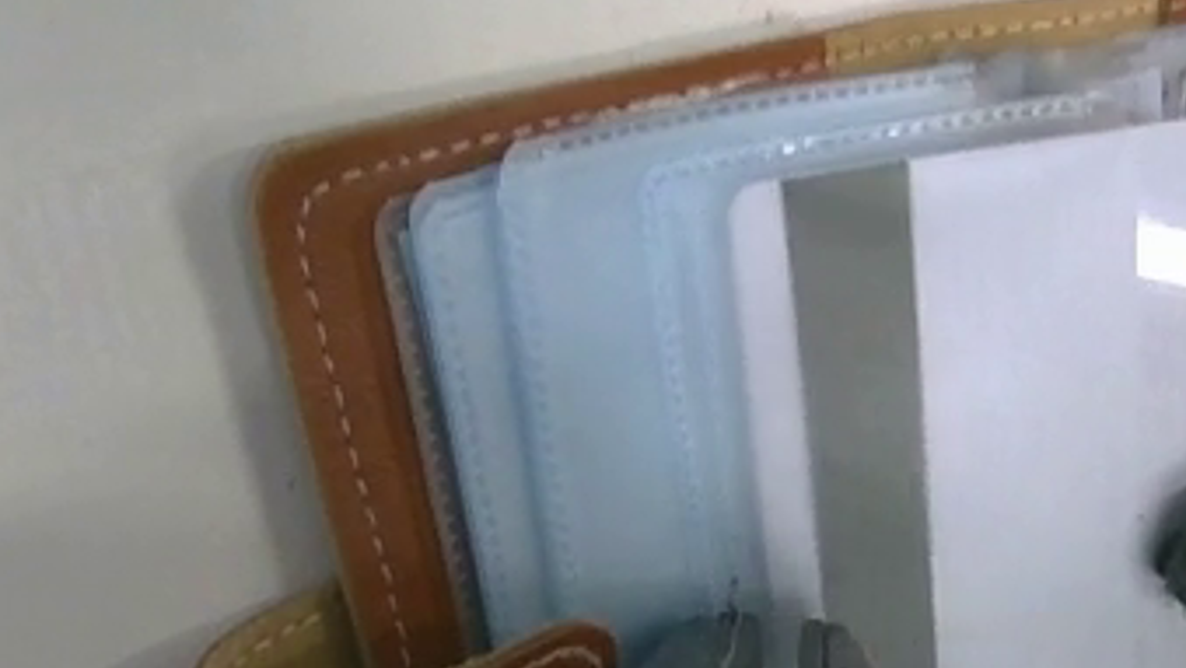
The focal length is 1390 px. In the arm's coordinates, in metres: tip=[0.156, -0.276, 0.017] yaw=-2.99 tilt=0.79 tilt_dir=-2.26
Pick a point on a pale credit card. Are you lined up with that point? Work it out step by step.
Pale credit card: at (1030, 442)
Where the gripper would land, going straight down: (742, 628)
Gap right in the picture ≈ 0.032 m
Gap up in the picture ≈ 0.017 m
Picture right, in the arm's axes = (cos(yaw), sin(yaw)) = (cos(-2.99), sin(-2.99)) = (-0.989, -0.151)
Picture up, in the arm's axes = (-sin(yaw), cos(yaw)) = (0.151, -0.989)
Move = gap right × picture right + gap up × picture up = 0.032 × (-0.989, -0.151) + 0.017 × (0.151, -0.989) = (-0.029, -0.022) m
Target = tip + move = (0.156, -0.276) + (-0.029, -0.022) = (0.127, -0.298) m
Distance to move = √((-0.029)² + (-0.022)²) = 0.036 m
Lined up (within 0.02 m)? 0.036 ≥ 0.02, so no
